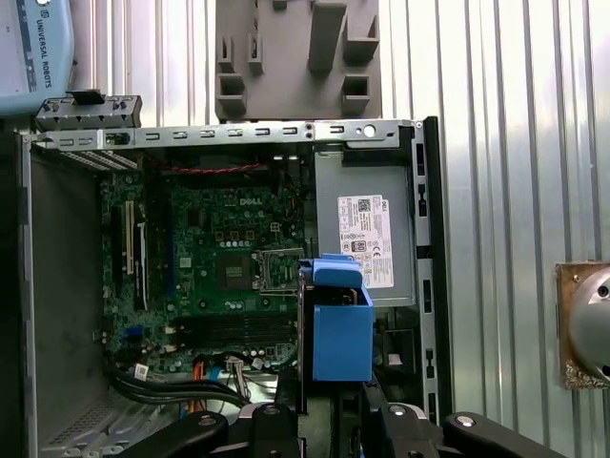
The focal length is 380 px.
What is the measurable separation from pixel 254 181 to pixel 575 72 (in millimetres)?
446

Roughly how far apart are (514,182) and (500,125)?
0.249 ft

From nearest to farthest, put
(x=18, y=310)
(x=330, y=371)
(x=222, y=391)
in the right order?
(x=330, y=371)
(x=18, y=310)
(x=222, y=391)

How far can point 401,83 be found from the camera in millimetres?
482

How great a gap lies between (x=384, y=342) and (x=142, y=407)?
270 mm

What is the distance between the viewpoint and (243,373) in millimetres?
433

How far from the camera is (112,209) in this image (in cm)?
44.2

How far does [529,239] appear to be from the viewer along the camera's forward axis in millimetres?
479

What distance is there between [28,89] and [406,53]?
46.3 centimetres

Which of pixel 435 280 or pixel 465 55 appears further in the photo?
pixel 465 55

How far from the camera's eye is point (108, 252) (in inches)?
17.68

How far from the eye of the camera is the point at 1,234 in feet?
0.960

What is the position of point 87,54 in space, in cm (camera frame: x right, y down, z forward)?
(-27.5, -22.5, 47.0)

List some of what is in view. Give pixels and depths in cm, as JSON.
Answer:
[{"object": "power supply", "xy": [367, 239], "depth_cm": 31.5}]

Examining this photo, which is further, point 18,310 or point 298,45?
point 298,45

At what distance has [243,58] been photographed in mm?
466

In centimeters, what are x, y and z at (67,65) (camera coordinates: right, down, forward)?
(-28.1, -19.8, 44.0)

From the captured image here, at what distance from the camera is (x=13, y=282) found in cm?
29.3
